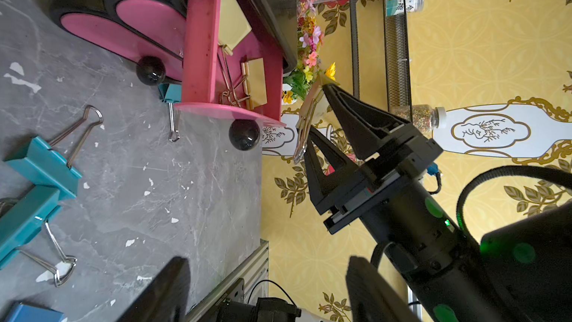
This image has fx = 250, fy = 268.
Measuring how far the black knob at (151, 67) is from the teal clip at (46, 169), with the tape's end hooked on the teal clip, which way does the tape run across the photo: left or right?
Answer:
right
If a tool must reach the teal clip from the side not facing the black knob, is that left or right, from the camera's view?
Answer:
left
